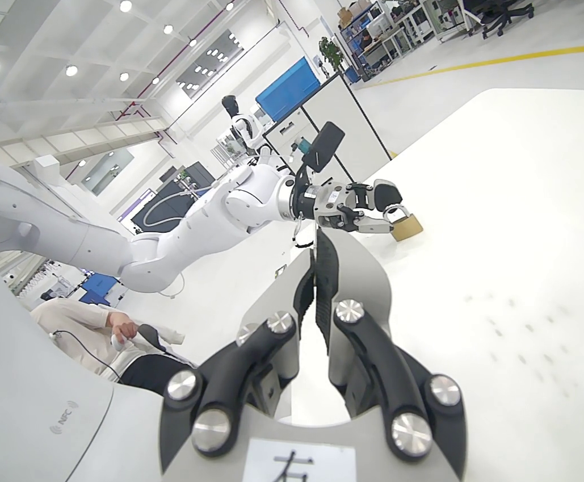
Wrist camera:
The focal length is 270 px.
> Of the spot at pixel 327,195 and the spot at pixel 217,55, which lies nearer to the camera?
The spot at pixel 327,195 is nearer.
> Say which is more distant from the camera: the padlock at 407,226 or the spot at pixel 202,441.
Looks like the padlock at 407,226.
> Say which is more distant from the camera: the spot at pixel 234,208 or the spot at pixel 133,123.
My answer is the spot at pixel 133,123.
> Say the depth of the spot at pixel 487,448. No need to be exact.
0.19 metres from the camera.
